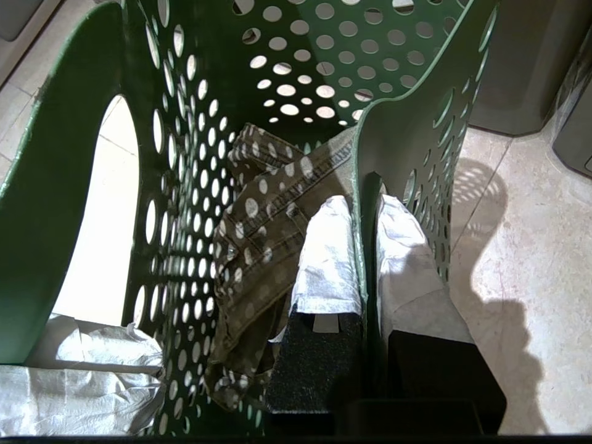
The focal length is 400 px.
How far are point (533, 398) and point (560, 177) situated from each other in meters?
0.41

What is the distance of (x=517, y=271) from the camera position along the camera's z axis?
0.71m

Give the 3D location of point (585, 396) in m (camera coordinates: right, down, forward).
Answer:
(0.488, 0.295, 0.626)

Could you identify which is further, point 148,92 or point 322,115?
point 322,115

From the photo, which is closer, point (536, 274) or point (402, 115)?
point (402, 115)

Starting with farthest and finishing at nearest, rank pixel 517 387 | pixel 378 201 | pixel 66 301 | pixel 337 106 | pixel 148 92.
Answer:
pixel 66 301 → pixel 517 387 → pixel 337 106 → pixel 148 92 → pixel 378 201

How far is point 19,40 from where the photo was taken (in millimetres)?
1317

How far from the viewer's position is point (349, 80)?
255 millimetres

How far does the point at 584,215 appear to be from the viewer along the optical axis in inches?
26.95

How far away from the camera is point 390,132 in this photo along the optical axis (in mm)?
120

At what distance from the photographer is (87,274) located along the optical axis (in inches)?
40.32

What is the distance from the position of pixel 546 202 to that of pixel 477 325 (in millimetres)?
266

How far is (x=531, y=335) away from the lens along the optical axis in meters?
0.68

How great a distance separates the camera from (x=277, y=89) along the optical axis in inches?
10.52

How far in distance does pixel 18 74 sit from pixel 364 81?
4.839 feet

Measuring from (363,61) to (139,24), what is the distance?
0.413 ft

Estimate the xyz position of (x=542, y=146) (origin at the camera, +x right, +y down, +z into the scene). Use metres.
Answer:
(0.484, -0.148, 0.740)
